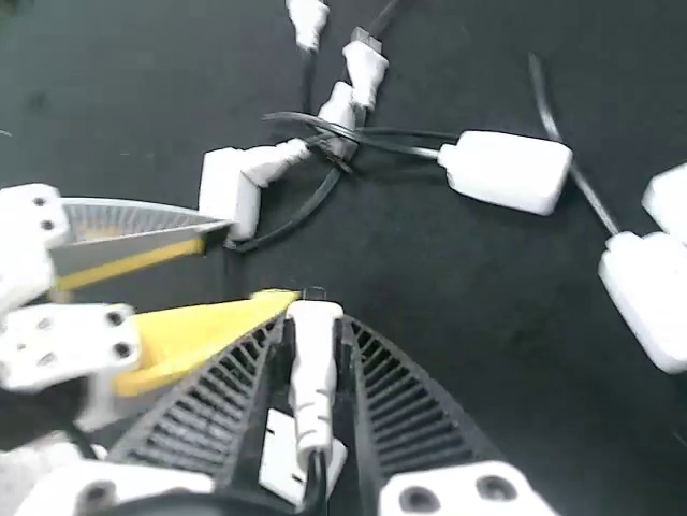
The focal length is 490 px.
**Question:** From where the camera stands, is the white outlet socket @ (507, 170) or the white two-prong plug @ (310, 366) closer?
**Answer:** The white two-prong plug sits closer.

